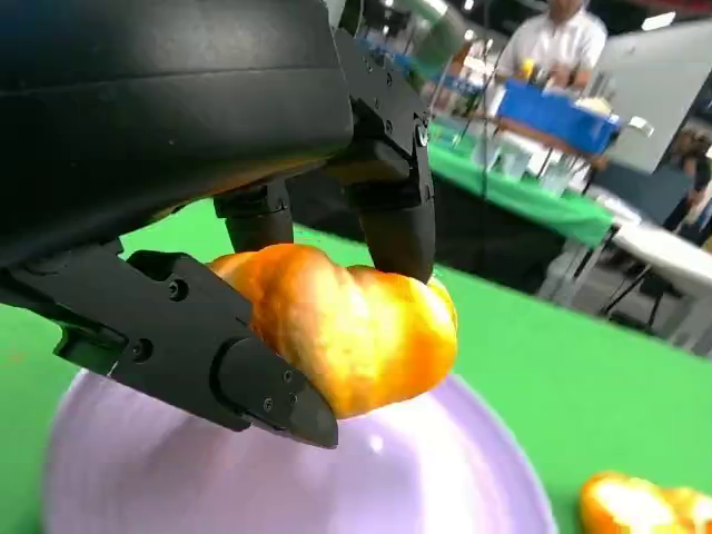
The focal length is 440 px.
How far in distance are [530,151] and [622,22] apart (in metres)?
5.611

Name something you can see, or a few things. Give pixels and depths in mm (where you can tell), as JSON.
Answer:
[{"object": "bread", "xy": [356, 328]}, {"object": "plate", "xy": [445, 478], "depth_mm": 205}]

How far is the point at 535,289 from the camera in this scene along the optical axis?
90.8cm

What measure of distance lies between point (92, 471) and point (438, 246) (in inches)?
30.26

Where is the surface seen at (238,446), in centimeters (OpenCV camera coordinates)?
(-5.2, 7.6, 18.5)

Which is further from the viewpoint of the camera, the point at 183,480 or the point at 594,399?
the point at 594,399

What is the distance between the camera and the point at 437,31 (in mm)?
1356

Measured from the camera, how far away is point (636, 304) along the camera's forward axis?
289.5 centimetres

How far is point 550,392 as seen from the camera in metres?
0.328

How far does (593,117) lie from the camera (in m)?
0.858

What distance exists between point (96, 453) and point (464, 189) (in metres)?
0.762

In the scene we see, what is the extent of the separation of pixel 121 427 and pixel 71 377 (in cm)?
4.1

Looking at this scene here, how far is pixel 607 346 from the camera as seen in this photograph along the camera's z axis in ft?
1.517

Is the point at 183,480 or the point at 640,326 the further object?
the point at 640,326

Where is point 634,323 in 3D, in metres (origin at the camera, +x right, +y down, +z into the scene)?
(1.631, 0.327, 2.598)

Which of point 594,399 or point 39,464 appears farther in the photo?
point 594,399

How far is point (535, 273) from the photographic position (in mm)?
892

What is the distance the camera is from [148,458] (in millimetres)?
165
